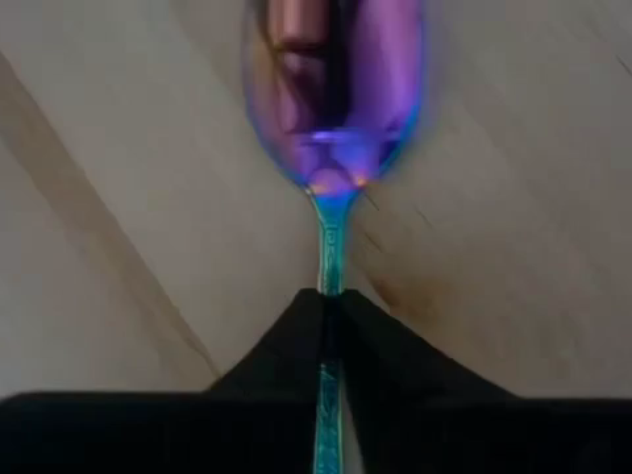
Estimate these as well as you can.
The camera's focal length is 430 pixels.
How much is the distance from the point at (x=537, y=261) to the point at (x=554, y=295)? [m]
0.009

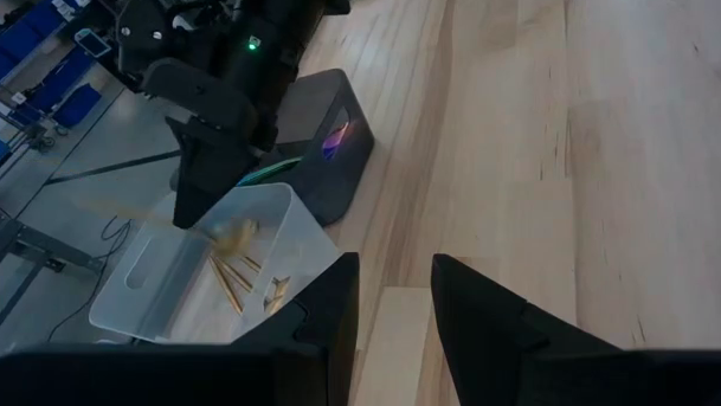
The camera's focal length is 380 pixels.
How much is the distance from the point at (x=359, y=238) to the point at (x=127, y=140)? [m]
3.911

